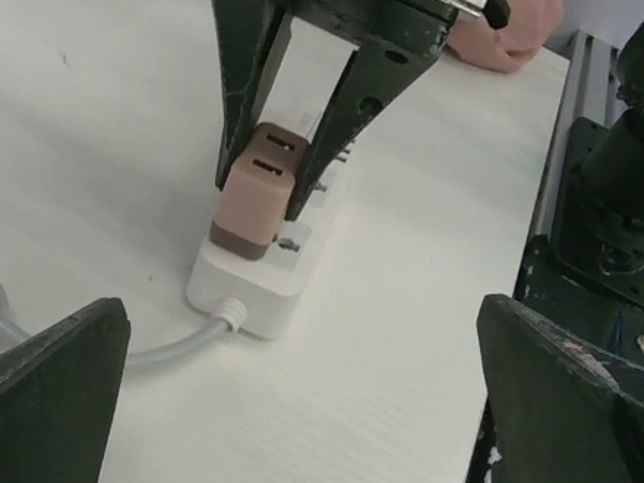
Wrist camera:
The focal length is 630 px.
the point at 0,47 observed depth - 14.7 inches.
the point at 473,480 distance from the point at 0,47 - 14.0 inches.
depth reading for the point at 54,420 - 4.1 inches.
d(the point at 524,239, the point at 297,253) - 7.6 inches.
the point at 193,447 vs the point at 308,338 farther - The point at 308,338.
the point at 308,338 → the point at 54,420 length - 8.1 inches.
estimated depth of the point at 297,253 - 11.3 inches.
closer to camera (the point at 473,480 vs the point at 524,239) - The point at 473,480.
